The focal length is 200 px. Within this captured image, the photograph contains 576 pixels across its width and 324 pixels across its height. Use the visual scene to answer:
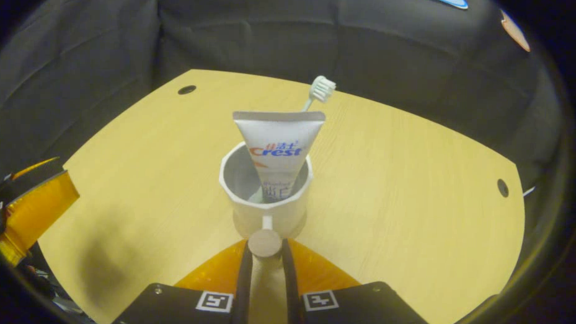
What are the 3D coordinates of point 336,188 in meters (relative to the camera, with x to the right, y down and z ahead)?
(0.081, 0.049, 0.321)

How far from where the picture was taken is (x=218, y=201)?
11.91 inches

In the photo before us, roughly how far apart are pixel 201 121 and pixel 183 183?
0.618 ft

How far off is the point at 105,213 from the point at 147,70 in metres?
0.613

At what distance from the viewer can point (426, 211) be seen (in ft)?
0.925

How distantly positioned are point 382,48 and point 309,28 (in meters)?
0.186

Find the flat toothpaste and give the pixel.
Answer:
[278,147]

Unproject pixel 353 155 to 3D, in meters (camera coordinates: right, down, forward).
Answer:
(0.123, -0.014, 0.361)

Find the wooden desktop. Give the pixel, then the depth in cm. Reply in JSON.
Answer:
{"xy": [398, 191], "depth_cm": 31.1}

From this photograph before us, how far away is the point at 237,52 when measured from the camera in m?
0.506

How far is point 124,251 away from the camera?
231mm

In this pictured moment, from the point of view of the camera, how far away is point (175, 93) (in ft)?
1.724

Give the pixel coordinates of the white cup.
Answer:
(250, 215)

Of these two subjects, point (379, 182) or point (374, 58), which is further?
point (374, 58)

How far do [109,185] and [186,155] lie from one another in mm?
220

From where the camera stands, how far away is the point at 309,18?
0.366 meters

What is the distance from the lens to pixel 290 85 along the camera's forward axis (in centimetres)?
51.2

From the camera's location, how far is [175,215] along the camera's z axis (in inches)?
11.19

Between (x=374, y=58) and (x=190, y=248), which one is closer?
(x=190, y=248)

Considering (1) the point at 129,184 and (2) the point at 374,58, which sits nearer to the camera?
(1) the point at 129,184
